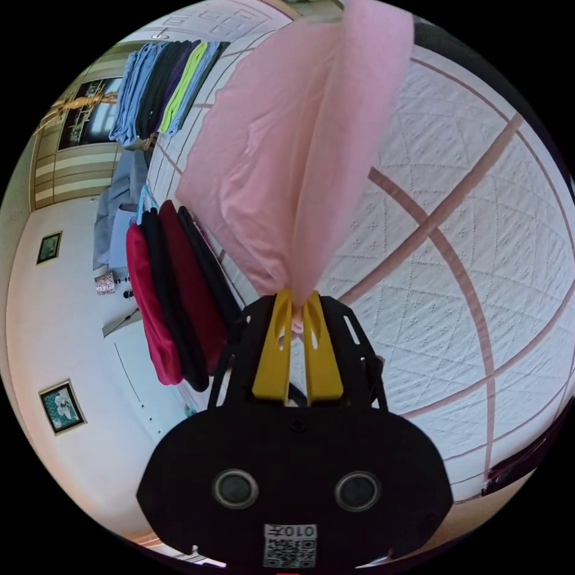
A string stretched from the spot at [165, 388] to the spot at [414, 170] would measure 225.5 cm.
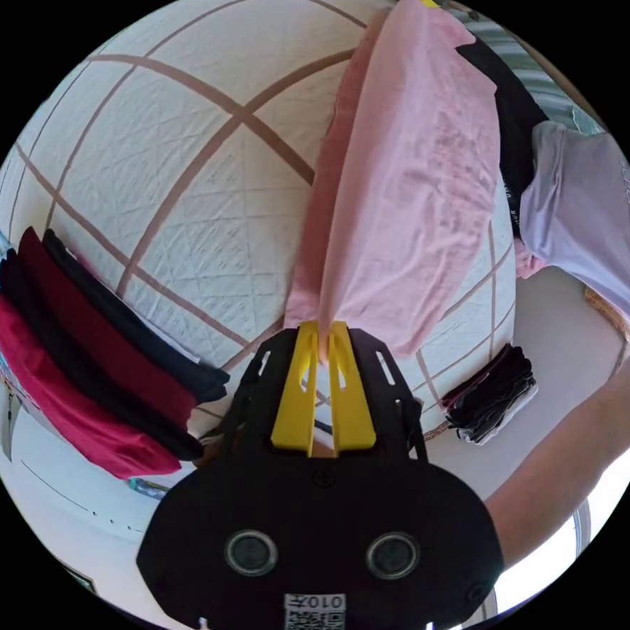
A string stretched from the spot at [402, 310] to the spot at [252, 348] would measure 21.3 cm.
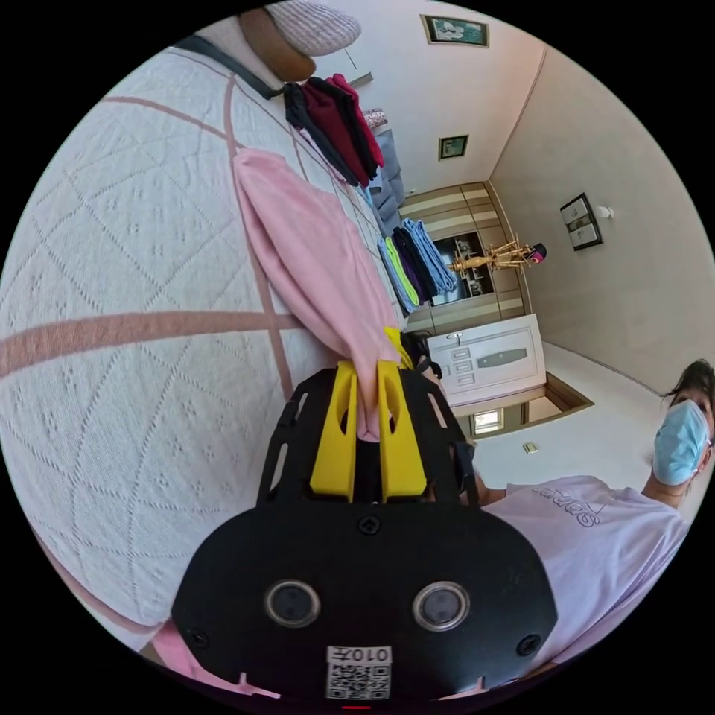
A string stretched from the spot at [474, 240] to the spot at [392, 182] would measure 205.3 cm.
